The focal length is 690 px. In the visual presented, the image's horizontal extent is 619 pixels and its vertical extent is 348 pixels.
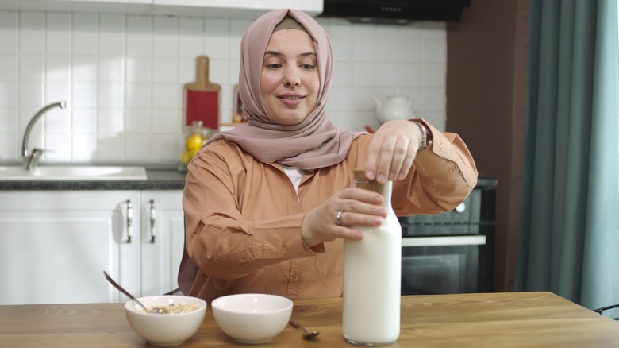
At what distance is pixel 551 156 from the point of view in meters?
2.52

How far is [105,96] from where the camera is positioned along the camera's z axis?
3.06 m

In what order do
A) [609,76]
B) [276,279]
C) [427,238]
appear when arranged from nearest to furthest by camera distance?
1. [276,279]
2. [609,76]
3. [427,238]

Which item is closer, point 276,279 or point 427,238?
point 276,279

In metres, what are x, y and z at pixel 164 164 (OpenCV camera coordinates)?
(-0.65, -0.04, 3.12)

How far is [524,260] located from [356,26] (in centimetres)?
135

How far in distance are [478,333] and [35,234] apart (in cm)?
185

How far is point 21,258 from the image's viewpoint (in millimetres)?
2455

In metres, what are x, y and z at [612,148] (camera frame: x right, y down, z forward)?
(0.98, -0.08, 2.23)

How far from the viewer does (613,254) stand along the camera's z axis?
225 centimetres

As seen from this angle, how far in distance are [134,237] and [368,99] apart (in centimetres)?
135

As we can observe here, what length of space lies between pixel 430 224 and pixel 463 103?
0.77 meters

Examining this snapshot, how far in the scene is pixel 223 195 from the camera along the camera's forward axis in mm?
1452

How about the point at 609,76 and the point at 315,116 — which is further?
the point at 609,76

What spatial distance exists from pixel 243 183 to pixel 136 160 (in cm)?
164

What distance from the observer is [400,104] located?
3.12 m

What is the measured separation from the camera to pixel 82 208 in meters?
2.49

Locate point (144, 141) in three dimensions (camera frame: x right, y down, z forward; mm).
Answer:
(-744, -144, 3100)

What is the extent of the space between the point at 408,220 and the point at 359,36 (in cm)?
105

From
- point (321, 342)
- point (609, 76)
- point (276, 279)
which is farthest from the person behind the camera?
point (609, 76)

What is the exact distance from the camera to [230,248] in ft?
4.01

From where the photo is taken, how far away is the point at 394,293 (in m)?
1.02

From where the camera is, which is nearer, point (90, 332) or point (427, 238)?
point (90, 332)
